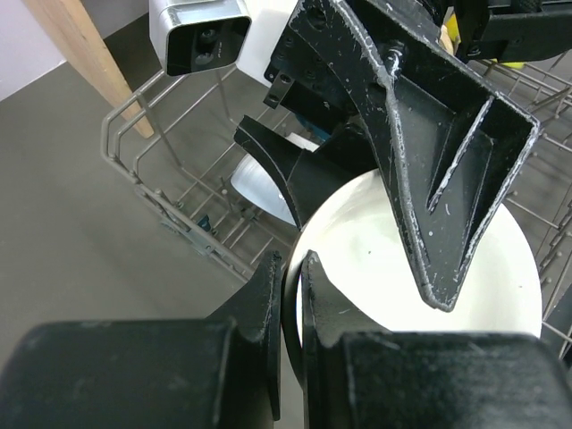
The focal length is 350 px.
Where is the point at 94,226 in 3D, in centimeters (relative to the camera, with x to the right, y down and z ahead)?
(-23.6, 1.4, 41.6)

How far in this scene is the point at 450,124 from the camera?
13.6cm

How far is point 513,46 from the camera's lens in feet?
0.625

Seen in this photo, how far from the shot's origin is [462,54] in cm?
20.2

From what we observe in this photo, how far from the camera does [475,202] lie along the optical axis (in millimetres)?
134

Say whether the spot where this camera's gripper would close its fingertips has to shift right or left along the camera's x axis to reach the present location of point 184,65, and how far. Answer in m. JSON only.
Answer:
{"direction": "left", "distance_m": 0.056}

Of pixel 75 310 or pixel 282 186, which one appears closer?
pixel 282 186

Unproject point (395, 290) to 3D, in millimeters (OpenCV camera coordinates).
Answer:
(51, 37, 171)

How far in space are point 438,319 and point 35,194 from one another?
476 millimetres

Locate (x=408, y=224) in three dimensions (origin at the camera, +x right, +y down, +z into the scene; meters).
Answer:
(0.041, 0.003, 0.122)

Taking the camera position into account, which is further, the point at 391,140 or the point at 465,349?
the point at 391,140

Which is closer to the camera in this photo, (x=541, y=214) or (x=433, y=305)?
(x=433, y=305)

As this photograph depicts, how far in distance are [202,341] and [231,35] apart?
17.4 cm

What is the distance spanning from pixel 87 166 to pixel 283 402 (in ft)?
1.533

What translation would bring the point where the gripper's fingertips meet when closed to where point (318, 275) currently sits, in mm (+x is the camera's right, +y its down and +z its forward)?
(8, 0, -37)

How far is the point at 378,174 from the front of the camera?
0.140 meters

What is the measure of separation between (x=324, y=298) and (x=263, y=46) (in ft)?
0.444

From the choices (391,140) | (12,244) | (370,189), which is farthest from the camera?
(12,244)

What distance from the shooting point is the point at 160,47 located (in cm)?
16.6

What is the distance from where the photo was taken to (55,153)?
45.4 centimetres

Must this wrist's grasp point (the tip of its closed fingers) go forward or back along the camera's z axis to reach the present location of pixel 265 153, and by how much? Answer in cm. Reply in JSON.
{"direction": "forward", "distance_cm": 5.7}

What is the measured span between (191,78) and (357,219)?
0.435 m

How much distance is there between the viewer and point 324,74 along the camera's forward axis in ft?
0.516

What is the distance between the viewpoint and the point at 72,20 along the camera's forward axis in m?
0.300

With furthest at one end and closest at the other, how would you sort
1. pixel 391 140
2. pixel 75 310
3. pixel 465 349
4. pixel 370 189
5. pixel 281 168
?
1. pixel 75 310
2. pixel 281 168
3. pixel 370 189
4. pixel 391 140
5. pixel 465 349

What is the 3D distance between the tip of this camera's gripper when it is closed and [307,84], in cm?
8.3

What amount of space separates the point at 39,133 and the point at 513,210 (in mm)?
628
